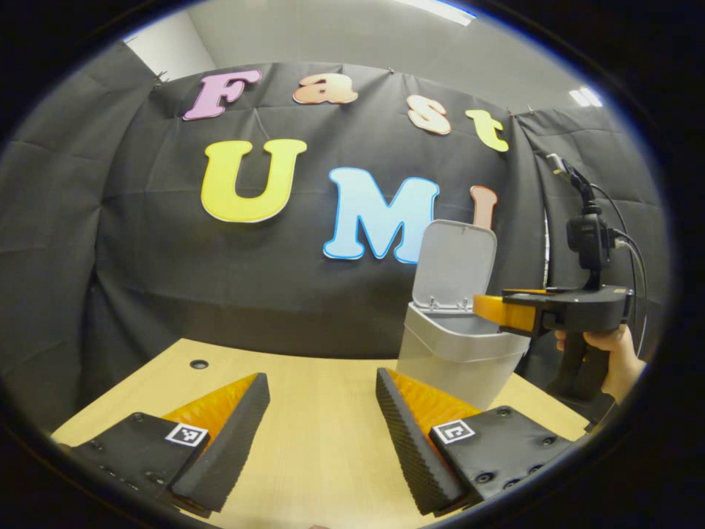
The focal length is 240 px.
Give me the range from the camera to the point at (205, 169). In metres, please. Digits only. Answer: 0.629
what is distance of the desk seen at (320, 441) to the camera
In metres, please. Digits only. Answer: 0.336
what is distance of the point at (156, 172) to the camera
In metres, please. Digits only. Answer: 0.584
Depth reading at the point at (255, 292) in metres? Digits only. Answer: 0.692
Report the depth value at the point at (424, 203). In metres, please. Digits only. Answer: 0.777
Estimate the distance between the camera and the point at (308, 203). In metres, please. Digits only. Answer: 0.706
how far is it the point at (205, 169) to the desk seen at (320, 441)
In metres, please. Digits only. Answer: 0.938
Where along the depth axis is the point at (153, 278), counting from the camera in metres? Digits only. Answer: 0.612
